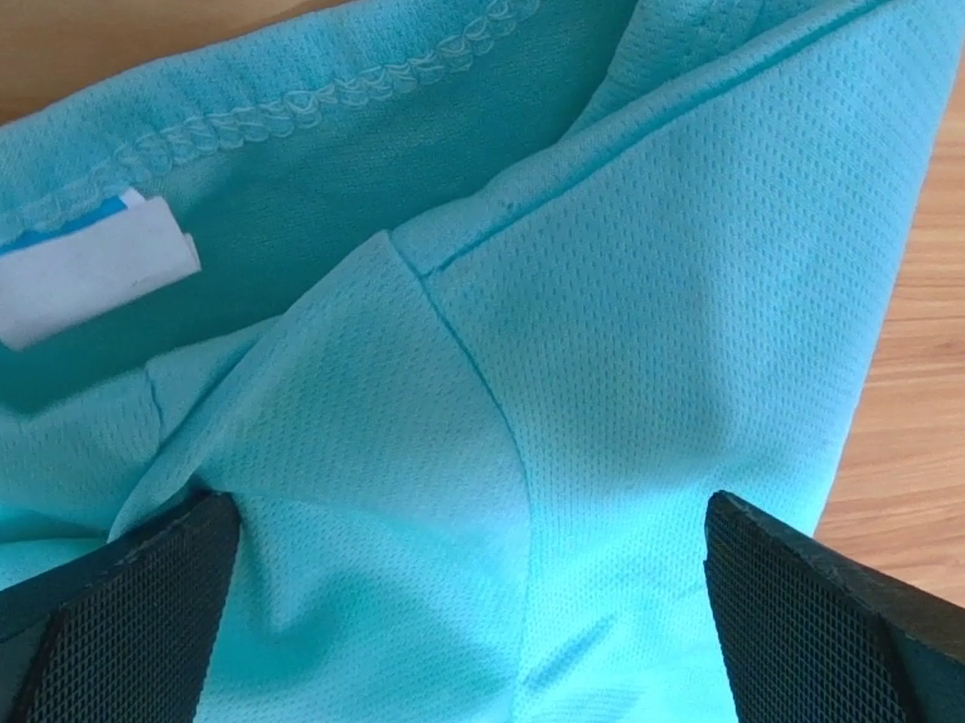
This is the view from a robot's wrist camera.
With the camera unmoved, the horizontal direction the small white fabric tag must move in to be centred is right.
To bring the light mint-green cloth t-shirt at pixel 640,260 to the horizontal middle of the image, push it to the left.
